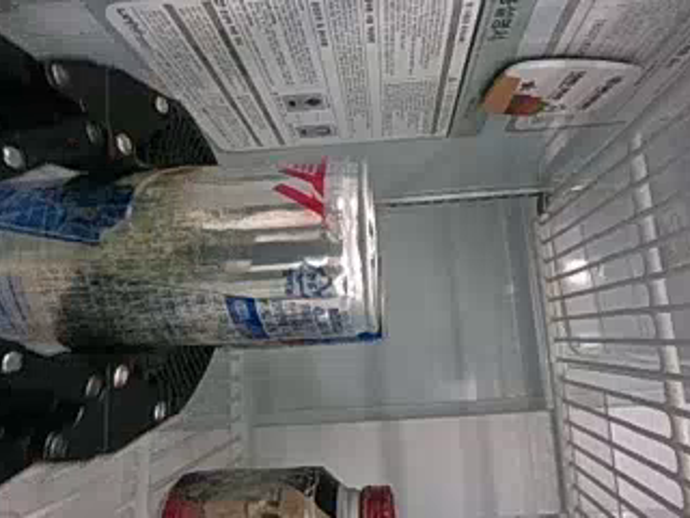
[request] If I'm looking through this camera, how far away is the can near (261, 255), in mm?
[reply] 129 mm.
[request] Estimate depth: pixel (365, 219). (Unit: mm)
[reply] 136 mm.
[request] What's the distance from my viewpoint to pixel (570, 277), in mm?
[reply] 364 mm.
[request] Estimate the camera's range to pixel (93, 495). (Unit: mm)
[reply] 215 mm.
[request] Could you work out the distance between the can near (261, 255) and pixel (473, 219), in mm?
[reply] 339 mm.
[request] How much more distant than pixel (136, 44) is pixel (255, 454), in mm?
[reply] 222 mm.
